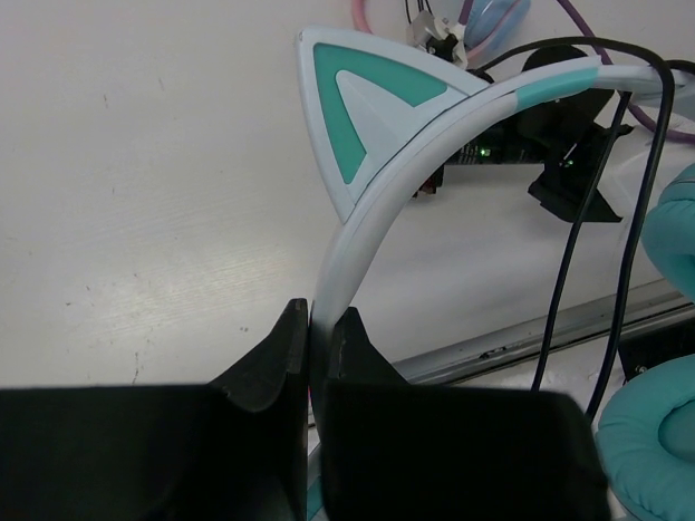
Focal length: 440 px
(1) Give the depth of the spot at pixel 659,358 relative to the camera. Use cm.
Solution: 52.6
(2) Not the pixel distance, the real one: how far is the spot at pixel 78,48 from the spot at pixel 558,153, in cm?
Solution: 52.3
(3) What distance separates the spot at pixel 204,360 from the spot at pixel 13,348, in cm?
Solution: 19.8
